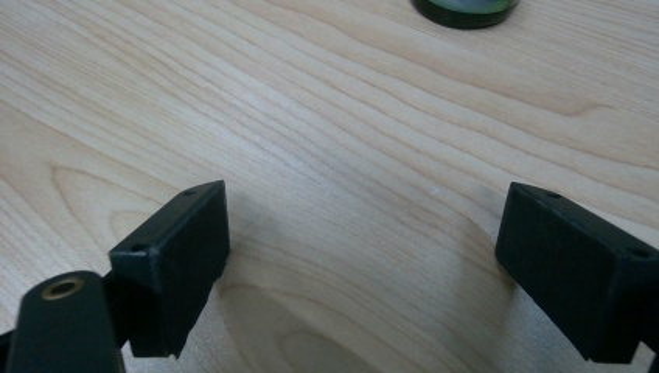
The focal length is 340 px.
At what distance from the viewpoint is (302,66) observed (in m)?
0.14

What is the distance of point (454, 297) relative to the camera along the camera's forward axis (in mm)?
95

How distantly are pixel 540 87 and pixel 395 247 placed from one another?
0.291ft

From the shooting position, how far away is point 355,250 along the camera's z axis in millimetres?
101

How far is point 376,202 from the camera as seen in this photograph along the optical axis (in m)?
0.11

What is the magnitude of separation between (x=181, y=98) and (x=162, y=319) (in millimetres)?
94

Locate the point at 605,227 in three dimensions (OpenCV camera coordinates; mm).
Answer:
(53, 8, 64)

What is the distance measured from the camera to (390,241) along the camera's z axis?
103mm

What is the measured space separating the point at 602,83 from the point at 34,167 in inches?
8.33

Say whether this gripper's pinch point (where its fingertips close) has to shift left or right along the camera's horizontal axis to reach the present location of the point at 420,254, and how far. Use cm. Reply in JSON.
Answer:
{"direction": "right", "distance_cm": 1.8}

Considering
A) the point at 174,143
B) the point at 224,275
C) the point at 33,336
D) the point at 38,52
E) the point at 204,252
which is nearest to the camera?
the point at 33,336

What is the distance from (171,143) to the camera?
120 millimetres

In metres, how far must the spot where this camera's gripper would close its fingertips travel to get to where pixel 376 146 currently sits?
0.02

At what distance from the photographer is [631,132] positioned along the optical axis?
12.0 centimetres

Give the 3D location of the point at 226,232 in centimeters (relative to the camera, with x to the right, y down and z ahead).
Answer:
(-2.8, 1.3, 9.3)

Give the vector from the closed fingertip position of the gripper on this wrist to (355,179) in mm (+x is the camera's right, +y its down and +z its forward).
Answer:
(0, -9, 0)

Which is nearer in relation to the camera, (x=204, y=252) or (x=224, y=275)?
(x=204, y=252)

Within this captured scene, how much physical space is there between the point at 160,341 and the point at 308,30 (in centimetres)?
13.1

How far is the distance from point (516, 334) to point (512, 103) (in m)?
0.08

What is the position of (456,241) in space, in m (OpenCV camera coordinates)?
(0.039, 0.017, 0.102)

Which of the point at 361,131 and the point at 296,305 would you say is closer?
the point at 296,305

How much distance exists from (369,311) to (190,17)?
145 millimetres

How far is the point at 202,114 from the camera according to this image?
0.412 feet

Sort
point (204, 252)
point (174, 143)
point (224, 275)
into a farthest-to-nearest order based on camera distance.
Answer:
1. point (174, 143)
2. point (224, 275)
3. point (204, 252)

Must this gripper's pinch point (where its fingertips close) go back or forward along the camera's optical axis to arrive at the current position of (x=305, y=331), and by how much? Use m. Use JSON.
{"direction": "back", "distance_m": 0.021}

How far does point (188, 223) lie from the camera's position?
0.07 meters
